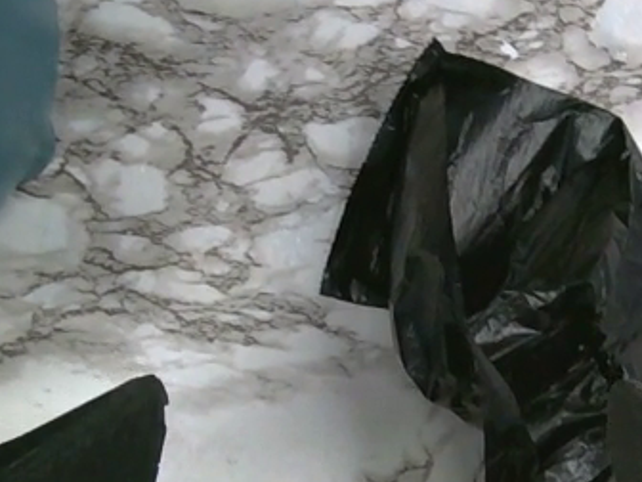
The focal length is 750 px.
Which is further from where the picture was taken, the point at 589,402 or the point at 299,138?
the point at 299,138

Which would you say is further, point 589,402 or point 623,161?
point 623,161

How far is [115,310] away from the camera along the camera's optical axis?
318mm

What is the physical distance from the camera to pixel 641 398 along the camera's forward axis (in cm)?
12.4

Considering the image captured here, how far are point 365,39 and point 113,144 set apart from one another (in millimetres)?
115

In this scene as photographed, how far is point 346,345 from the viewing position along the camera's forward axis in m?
0.32

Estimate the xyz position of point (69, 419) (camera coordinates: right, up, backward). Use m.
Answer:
(-0.040, -0.029, -0.123)

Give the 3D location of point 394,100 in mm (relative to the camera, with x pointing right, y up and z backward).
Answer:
(33, 61, -331)

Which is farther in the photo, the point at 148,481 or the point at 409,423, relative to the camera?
the point at 409,423

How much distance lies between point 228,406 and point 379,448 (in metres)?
0.07

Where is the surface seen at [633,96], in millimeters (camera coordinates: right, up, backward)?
(146, 68, -342)

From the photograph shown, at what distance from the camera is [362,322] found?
1.065 ft

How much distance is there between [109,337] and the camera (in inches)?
12.47

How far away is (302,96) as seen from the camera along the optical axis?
1.082 feet

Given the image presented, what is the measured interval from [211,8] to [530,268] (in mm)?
173

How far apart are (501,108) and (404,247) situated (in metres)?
0.11

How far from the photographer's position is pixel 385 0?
336 mm

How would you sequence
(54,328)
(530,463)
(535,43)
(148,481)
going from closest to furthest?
(148,481) < (530,463) < (54,328) < (535,43)

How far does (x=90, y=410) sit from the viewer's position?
0.13 metres

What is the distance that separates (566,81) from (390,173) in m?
0.10

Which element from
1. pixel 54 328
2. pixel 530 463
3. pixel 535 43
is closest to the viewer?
pixel 530 463

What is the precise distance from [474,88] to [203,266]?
13.9cm

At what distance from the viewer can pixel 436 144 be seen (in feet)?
0.90
